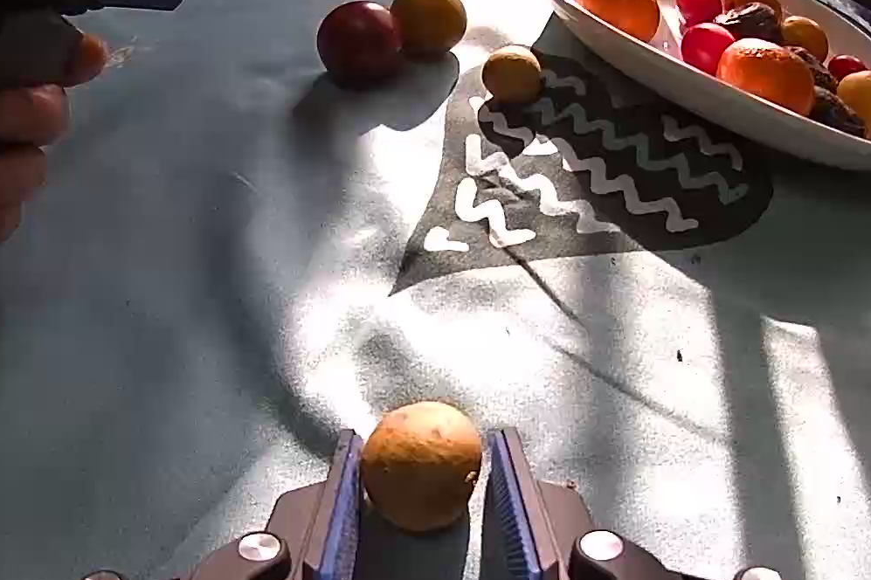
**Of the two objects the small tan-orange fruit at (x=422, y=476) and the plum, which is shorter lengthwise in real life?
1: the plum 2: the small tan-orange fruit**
2

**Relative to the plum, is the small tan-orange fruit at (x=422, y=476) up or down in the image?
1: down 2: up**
1

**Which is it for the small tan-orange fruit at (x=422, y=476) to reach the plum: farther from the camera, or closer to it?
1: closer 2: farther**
2

